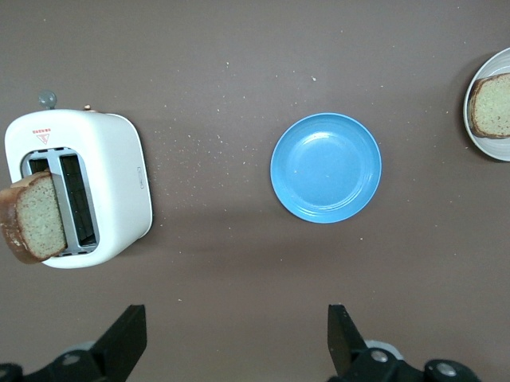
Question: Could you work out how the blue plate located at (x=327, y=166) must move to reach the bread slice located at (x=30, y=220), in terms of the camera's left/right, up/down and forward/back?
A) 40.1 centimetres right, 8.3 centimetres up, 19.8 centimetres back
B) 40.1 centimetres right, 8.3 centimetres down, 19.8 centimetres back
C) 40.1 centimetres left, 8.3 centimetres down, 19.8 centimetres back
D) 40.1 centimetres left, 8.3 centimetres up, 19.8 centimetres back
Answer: C

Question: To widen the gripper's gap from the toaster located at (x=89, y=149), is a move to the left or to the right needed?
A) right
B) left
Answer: A

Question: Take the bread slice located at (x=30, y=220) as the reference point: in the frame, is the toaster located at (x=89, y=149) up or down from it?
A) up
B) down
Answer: A

